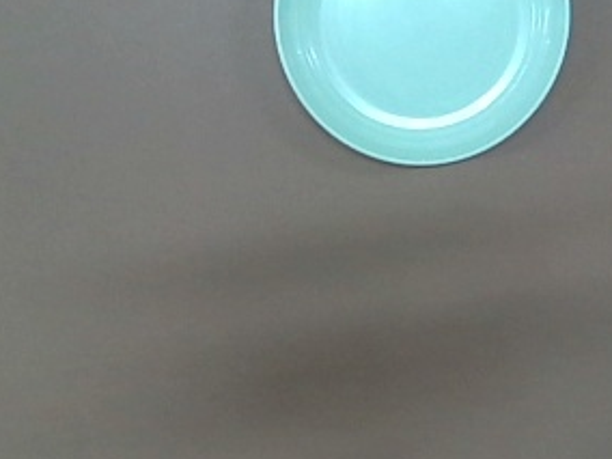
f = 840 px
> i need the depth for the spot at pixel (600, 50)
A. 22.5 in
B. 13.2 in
A. 22.5 in
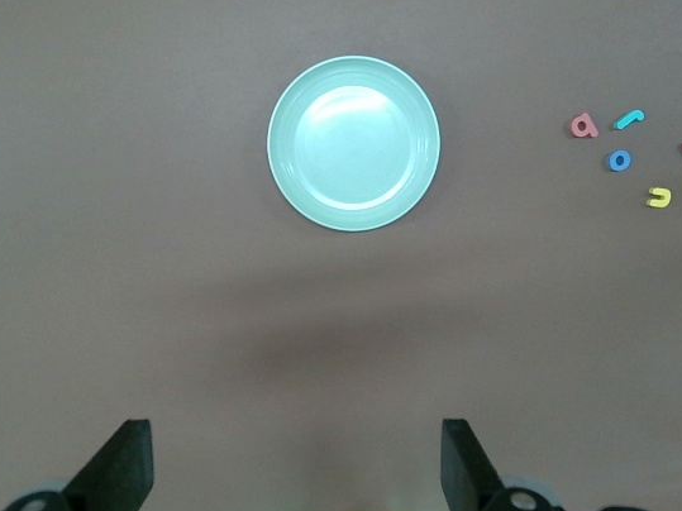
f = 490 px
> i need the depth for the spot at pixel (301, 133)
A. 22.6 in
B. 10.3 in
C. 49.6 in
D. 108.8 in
A. 22.6 in
